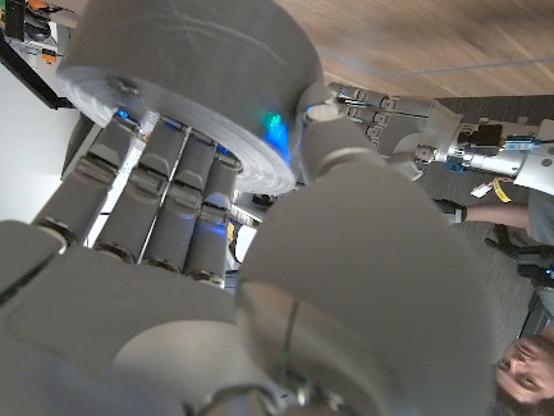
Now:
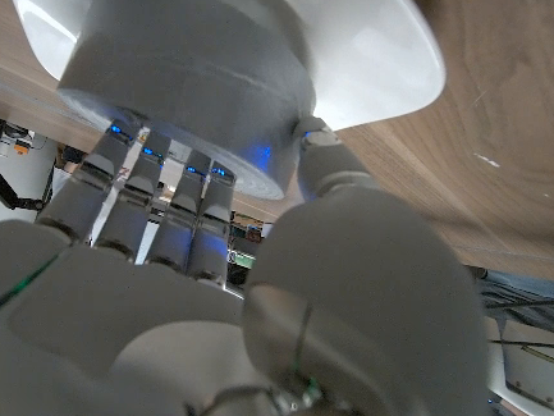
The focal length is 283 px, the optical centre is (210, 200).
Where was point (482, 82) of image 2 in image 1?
out of view
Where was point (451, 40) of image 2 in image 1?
out of view
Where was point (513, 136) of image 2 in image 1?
out of view
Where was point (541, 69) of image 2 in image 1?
out of view
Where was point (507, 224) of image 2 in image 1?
out of view
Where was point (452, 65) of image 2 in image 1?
out of view
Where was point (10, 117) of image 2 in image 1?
out of view
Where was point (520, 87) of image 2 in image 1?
out of view
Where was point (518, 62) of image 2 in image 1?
out of view
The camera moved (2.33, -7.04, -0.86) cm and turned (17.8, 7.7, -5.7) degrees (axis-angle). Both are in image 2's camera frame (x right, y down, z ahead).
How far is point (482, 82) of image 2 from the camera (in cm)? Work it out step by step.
Same point in image 1: out of view, so can't triangulate
Estimated depth ≈ 14.9 cm
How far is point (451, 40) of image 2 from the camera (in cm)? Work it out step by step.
Same point in image 1: out of view, so can't triangulate
Estimated depth ≈ 13.2 cm
